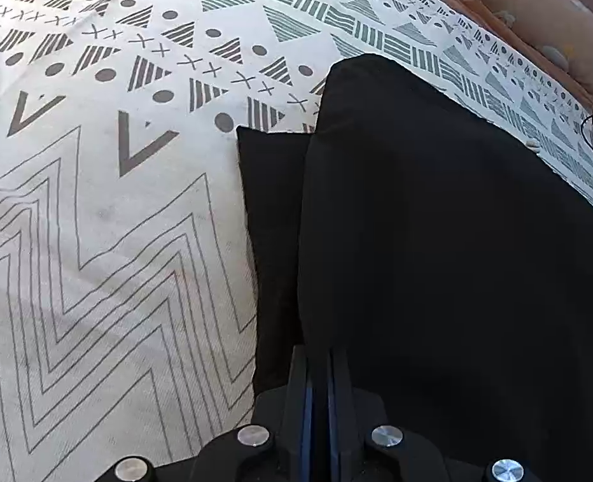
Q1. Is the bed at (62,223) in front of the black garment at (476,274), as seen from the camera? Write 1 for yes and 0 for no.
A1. 1

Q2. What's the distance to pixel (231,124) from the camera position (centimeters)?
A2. Approximately 24.7 centimeters.

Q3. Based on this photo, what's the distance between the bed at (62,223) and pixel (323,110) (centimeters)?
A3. Straight line: 18.8 centimeters.

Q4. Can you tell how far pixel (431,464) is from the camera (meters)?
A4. It's 0.062 meters away.

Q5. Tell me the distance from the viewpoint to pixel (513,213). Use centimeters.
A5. Roughly 27.8 centimeters.

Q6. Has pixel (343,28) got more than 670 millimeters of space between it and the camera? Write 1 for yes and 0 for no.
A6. 0

